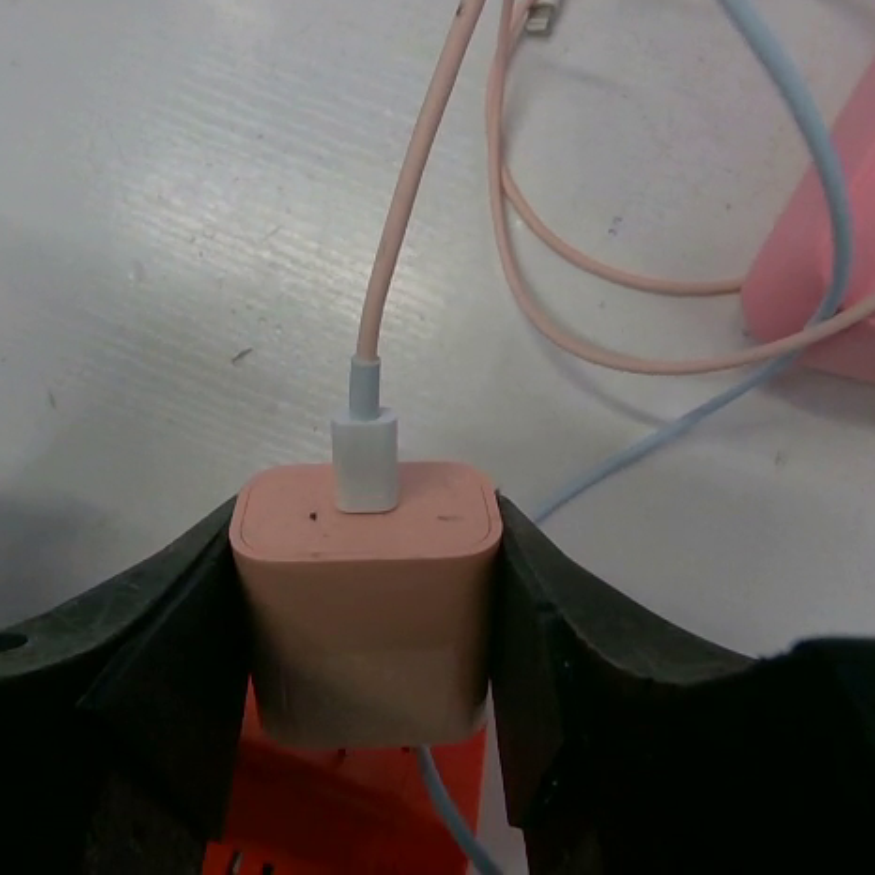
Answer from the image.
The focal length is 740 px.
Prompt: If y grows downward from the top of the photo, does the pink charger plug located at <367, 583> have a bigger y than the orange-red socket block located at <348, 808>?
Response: No.

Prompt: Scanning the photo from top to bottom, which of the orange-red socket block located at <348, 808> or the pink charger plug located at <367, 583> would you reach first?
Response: The pink charger plug.

